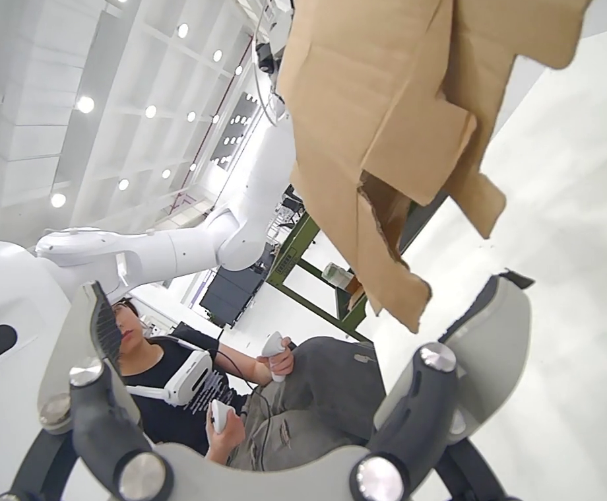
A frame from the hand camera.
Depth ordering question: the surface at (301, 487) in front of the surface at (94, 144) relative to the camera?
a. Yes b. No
a. Yes
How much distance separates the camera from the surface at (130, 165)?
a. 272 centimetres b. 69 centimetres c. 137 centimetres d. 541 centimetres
d. 541 centimetres
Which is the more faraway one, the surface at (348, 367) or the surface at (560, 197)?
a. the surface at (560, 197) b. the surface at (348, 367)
b. the surface at (348, 367)
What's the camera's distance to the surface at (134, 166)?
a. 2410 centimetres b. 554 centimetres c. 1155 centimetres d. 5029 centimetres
b. 554 centimetres
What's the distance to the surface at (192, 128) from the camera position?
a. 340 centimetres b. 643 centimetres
b. 643 centimetres
